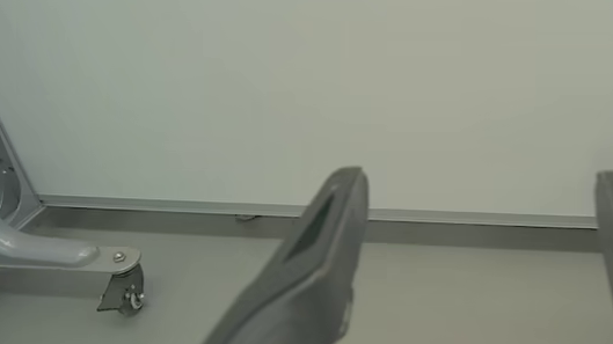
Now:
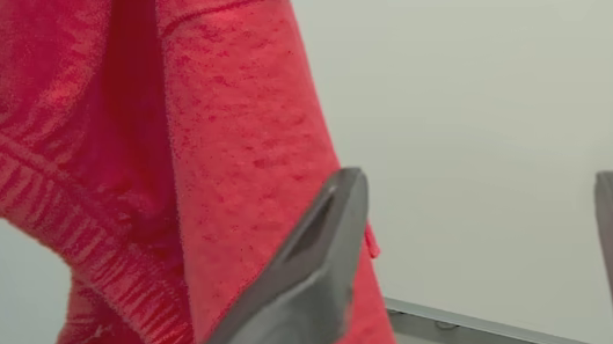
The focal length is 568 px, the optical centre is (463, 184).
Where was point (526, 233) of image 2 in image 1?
[363, 106]
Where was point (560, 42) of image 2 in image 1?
out of view
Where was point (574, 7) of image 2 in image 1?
out of view
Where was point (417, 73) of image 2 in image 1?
out of view
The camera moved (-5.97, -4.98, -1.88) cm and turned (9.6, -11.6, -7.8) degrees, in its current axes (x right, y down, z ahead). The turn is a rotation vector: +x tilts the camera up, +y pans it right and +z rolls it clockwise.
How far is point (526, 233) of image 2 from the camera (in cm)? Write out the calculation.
Match in image 1: (363, 106)
Lens distortion: small
With the camera's turn undone = (363, 106) rotated by (-9.6, 11.6, 7.8) degrees = (484, 197)
Shift in x = 484 - 526 = -42 px
Pixels from centre = 484 - 463 = 21 px
Depth = (focal length × move right - pixels from centre × move ahead) / shift = (568 × (-5.97) - 21 × (-1.88)) / (-42) = (-3390.96 - (-39.48)) / (-42) = -3351.48 / (-42) = 79.8 cm
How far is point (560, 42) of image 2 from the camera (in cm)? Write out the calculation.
Match in image 1: out of view, so can't triangulate
Depth by eye ≈ 67.4 cm
